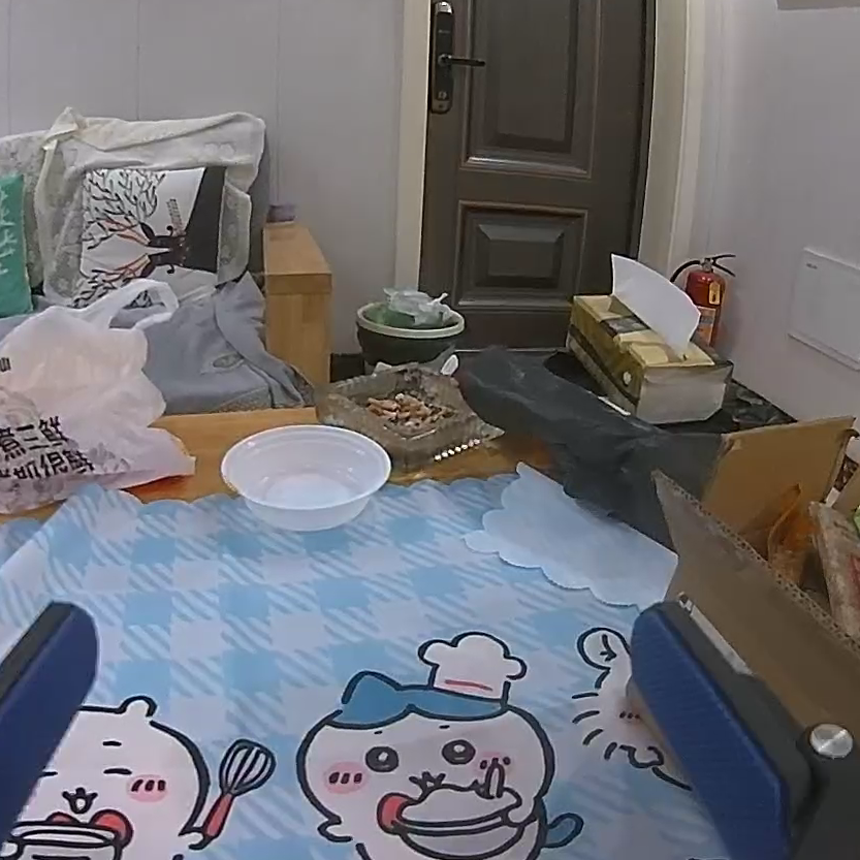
> Does the width of the round white plastic bowl exceed 5.8 cm?
Yes.
> distance camera the soft blue-checked tablecloth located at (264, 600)
In cm, please.
Looks like 42.9 cm.
> So which is further, the crinkled white plastic bag or the open corrugated cardboard box?
The crinkled white plastic bag.
> Quick one: depth of the round white plastic bowl, in cm?
It's roughly 57.1 cm from the lens.
